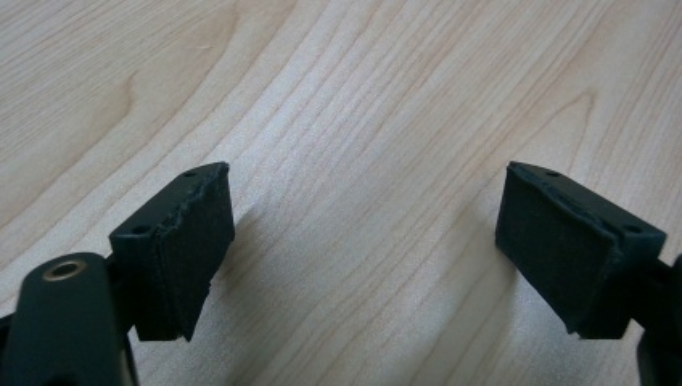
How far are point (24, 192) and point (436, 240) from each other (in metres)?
0.126

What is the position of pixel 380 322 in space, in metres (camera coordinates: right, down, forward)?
(0.010, 0.034, 0.092)

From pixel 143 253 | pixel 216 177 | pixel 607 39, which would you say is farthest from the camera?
pixel 607 39

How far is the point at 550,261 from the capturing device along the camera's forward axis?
0.243 ft

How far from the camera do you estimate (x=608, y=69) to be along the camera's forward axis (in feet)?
0.419

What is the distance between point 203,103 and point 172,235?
7.0cm

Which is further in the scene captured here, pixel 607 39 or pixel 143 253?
pixel 607 39

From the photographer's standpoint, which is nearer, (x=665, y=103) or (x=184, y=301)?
(x=184, y=301)

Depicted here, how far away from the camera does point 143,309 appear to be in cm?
6.5

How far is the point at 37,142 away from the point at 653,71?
8.54 inches

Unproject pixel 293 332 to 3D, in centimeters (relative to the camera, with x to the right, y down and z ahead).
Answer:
(-1.2, 3.6, 9.1)

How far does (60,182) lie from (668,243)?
7.22 inches

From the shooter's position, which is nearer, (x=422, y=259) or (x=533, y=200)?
(x=533, y=200)

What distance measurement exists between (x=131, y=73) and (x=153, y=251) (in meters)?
0.095

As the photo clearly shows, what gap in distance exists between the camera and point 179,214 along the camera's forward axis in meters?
0.068

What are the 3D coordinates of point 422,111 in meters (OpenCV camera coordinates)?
(0.028, -0.028, 0.120)

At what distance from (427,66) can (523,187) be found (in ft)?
0.216

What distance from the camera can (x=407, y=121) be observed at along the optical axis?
0.118m

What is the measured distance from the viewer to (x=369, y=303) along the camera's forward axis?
94 mm

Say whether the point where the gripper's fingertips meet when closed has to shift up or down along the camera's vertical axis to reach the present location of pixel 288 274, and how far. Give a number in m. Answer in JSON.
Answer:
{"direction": "down", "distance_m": 0.021}

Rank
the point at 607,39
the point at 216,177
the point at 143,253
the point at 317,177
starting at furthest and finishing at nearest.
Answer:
1. the point at 607,39
2. the point at 317,177
3. the point at 216,177
4. the point at 143,253

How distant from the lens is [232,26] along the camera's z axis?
136mm

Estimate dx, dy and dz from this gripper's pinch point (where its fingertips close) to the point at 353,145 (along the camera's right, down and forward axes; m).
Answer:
(-0.006, -0.017, 0.002)

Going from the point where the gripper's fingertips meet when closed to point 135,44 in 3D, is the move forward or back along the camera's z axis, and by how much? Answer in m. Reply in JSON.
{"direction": "forward", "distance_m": 0.020}

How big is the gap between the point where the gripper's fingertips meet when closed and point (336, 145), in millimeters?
21

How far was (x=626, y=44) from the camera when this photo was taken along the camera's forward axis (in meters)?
0.133

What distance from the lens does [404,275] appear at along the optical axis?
0.318 ft
